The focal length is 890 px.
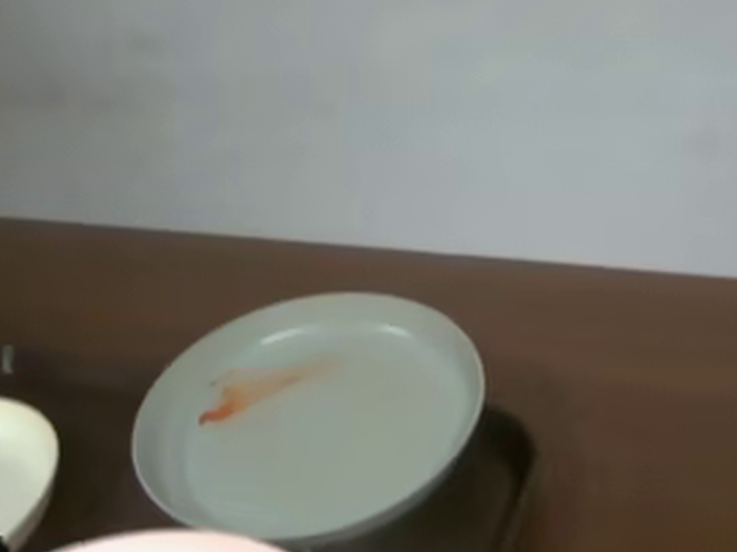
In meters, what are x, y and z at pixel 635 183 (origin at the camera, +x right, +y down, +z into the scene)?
(0.190, -0.066, 0.615)

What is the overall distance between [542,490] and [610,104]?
28.7cm

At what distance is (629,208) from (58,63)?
518mm

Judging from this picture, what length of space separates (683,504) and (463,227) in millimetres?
323

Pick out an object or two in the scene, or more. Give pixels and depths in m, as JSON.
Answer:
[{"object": "tray", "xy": [485, 501], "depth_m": 0.435}, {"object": "back plate", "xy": [314, 414], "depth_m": 0.502}]

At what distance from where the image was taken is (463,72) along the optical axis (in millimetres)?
635

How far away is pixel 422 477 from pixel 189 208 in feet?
1.452

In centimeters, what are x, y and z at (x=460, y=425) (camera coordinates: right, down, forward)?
(4.9, 7.7, 46.1)

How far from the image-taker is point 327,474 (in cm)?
46.1

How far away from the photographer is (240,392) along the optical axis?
1.715ft

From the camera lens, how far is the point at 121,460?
0.507m

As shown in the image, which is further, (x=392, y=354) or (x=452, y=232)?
(x=452, y=232)

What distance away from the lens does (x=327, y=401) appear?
0.508m

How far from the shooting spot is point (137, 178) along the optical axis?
0.822 metres

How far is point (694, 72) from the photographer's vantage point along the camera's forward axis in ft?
1.849

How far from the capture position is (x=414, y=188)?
27.47 inches

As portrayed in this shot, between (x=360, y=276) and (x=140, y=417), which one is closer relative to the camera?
(x=140, y=417)

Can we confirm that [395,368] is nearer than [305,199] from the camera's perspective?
Yes
